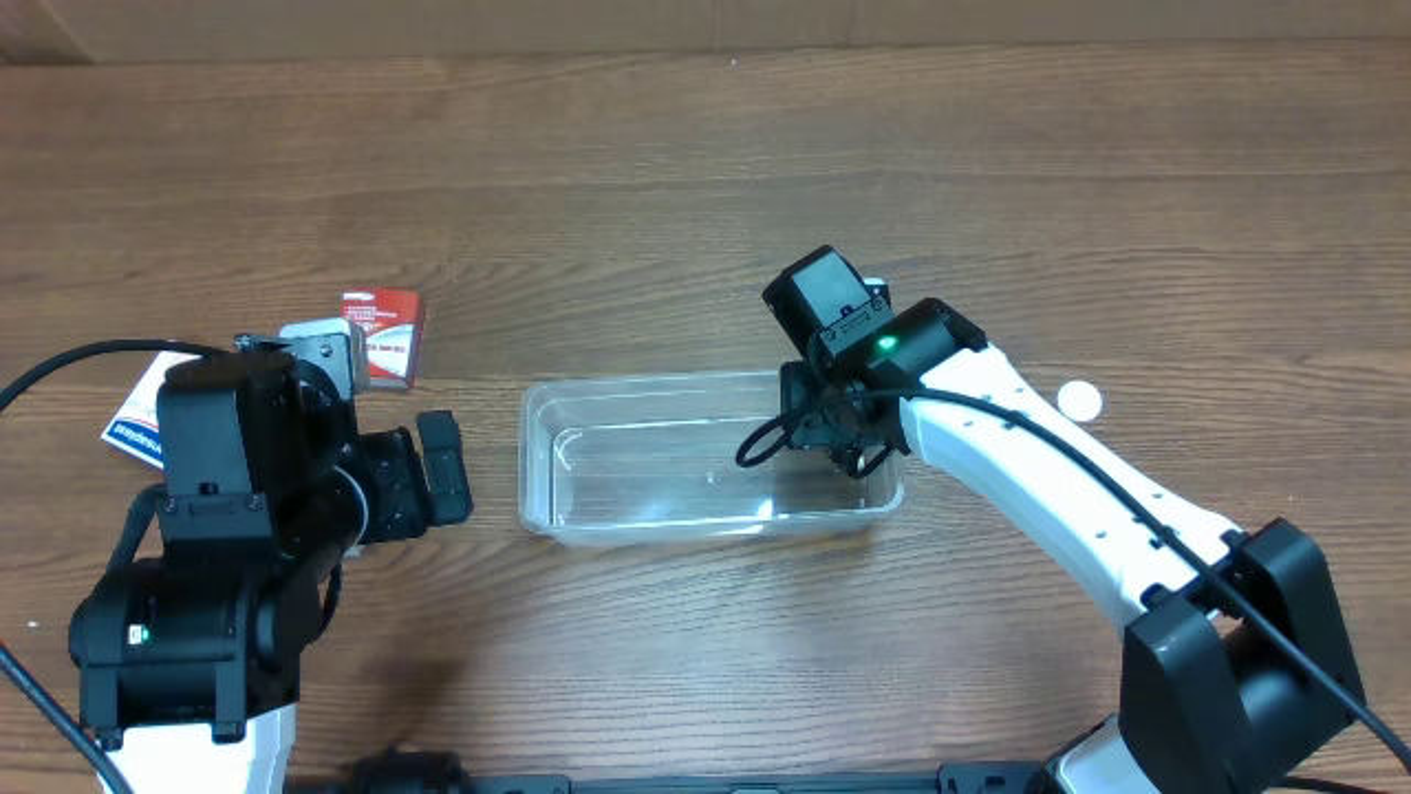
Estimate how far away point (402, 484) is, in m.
0.573
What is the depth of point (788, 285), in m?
0.667
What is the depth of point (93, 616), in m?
0.400
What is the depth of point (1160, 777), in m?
0.486
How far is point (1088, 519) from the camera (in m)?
0.477
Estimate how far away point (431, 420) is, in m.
0.591
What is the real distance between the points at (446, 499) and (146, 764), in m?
0.230
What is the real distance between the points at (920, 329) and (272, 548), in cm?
36.4
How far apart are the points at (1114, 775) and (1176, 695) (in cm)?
20.8
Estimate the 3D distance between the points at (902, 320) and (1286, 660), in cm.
26.3
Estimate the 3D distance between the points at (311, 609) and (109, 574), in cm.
8.1
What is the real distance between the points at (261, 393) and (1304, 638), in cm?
47.6
